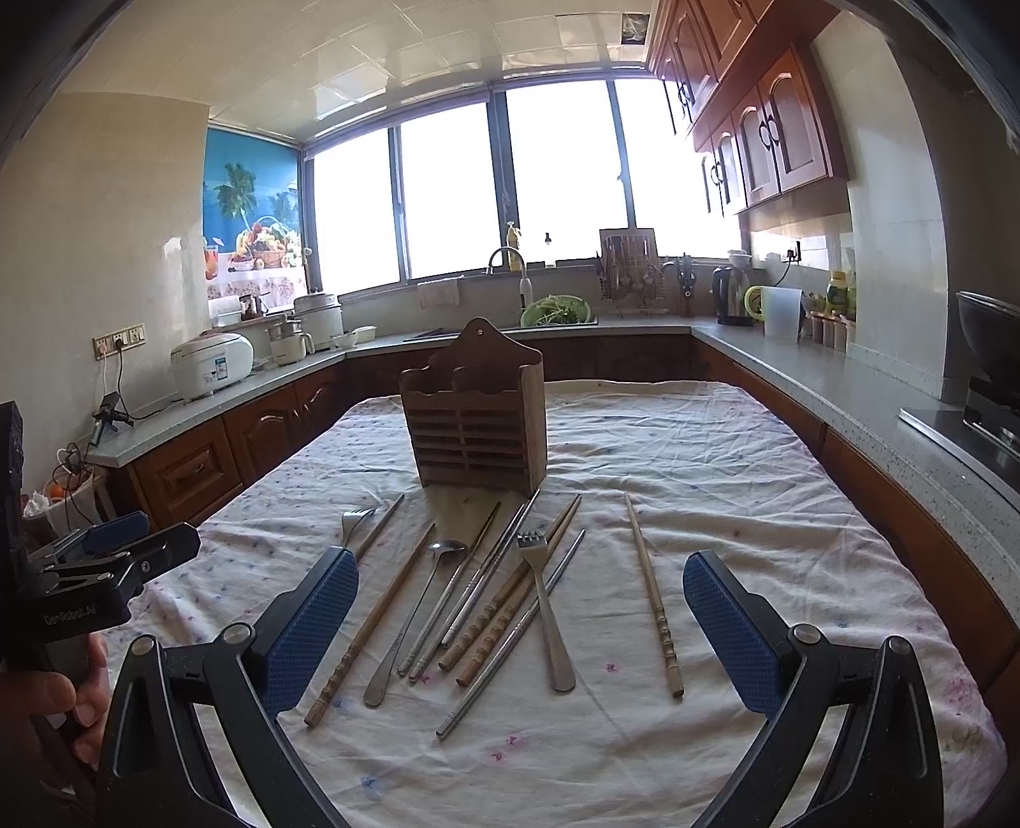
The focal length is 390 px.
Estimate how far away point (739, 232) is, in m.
1.67
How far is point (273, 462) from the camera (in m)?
1.18
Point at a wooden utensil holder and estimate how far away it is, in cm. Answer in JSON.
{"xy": [479, 420], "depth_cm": 40.3}
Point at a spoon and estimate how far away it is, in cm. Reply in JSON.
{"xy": [415, 611], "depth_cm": 26.8}
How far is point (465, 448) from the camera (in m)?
0.42
